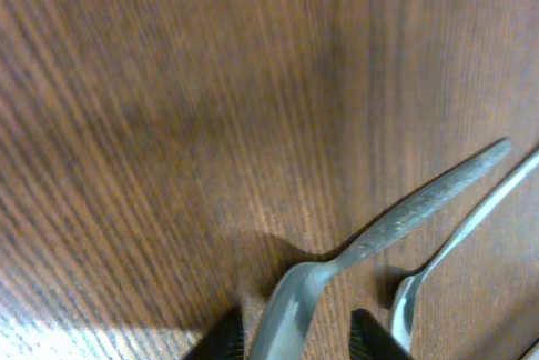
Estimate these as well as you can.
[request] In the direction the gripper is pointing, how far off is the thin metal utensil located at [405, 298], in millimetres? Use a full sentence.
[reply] Ignoring sideways offset, the thin metal utensil located at [405, 298] is ahead of the fingertips along the tool axis by 32 millimetres.
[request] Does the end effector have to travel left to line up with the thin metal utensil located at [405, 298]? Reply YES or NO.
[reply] NO
